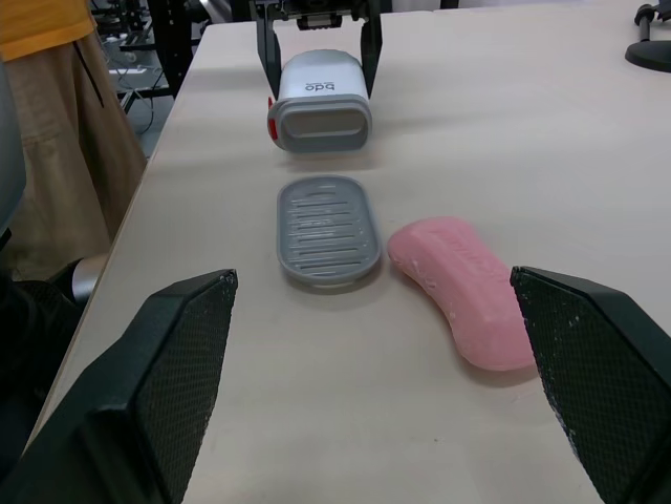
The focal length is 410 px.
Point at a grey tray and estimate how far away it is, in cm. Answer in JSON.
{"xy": [327, 231], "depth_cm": 21.7}
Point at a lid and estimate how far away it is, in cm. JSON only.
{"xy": [331, 123], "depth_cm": 28.2}
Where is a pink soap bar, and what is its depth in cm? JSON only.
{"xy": [438, 251], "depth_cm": 18.1}
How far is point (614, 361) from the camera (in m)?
0.065
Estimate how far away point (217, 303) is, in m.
0.088
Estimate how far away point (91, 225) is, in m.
0.735
